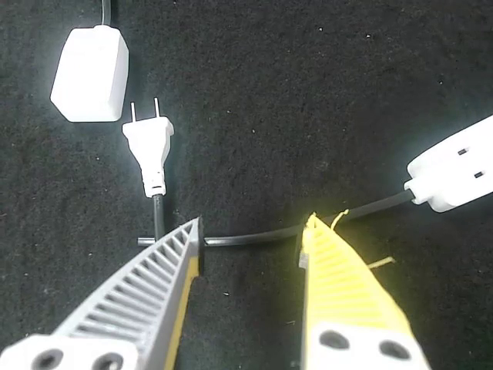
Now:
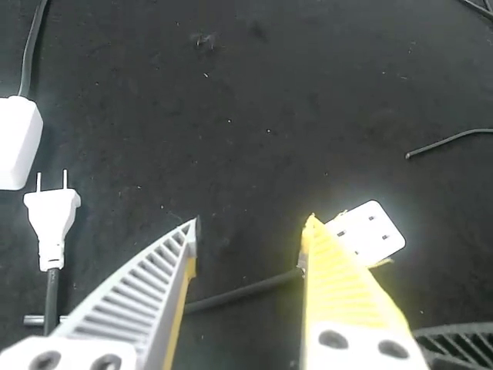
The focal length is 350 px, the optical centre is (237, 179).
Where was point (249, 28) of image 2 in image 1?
out of view
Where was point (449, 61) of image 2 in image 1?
out of view
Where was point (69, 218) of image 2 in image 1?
[165, 146]
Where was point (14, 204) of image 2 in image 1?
[114, 134]
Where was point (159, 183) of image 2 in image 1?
[247, 106]
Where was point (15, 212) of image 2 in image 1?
[117, 142]
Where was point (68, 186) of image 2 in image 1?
[160, 115]
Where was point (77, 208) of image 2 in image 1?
[171, 136]
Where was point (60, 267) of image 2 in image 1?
[163, 193]
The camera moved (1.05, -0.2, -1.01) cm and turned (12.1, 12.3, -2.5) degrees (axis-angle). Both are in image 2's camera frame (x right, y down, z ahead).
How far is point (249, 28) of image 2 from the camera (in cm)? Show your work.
Match in image 1: out of view, so can't triangulate
Estimated depth: about 29.8 cm
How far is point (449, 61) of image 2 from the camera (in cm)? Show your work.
Match in image 1: out of view, so can't triangulate
Estimated depth: about 31.1 cm
